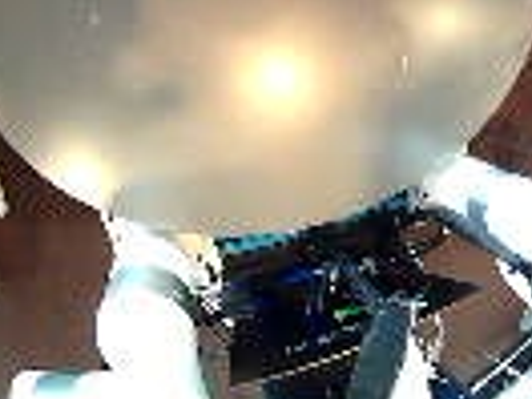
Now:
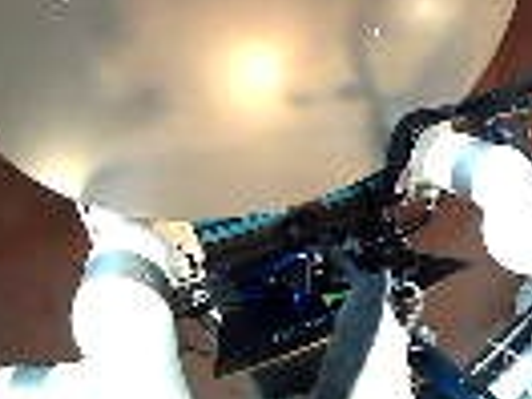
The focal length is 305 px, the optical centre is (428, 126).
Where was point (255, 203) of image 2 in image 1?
[282, 223]
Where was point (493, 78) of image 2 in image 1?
[515, 100]
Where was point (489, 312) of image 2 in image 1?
[491, 328]
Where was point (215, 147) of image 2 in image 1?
[241, 162]
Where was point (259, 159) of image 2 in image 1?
[284, 175]
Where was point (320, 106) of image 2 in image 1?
[347, 127]
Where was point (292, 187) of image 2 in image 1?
[314, 204]
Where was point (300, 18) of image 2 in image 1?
[332, 37]
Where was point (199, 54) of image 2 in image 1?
[229, 69]
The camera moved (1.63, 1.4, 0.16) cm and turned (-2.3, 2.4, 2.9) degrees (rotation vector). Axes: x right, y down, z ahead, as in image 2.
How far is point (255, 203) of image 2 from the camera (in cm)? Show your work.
In image 1: (282, 223)
Lens distortion: too large to triangulate
Estimated depth ≈ 31.0 cm
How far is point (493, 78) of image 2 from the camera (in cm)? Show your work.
In image 1: (515, 100)
Lens distortion: small
Without the rotation = (515, 100) rotated by (2.3, -2.4, -2.9) degrees = (500, 84)
Shift in x = 500 - 493 = 7 px, too small to triangulate
Estimated depth ≈ 173.8 cm
